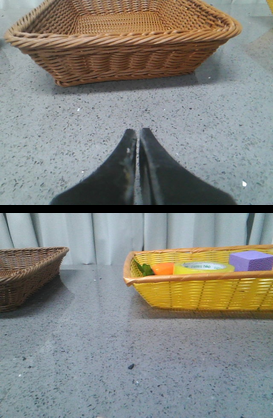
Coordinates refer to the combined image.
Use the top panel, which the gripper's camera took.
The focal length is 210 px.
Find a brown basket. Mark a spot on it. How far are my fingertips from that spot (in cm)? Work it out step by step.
Where the fingertips would meet: pixel (135, 154), depth ≈ 11.6 cm
Brown basket: pixel (124, 40), depth ≈ 19.3 cm
Ahead = object depth - fingertip depth = 19.3 - 11.6 = 7.7 cm
Right of the fingertips ≈ -1.1 cm
Down from the fingertips ≈ -8.2 cm
Distance = √(ahead² + right² + down²) = √(7.7² + (-1.1)² + (-8.2)²) = 11.3 cm
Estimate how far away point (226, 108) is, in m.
0.21
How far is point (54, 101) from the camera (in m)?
0.23
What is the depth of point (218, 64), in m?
0.29
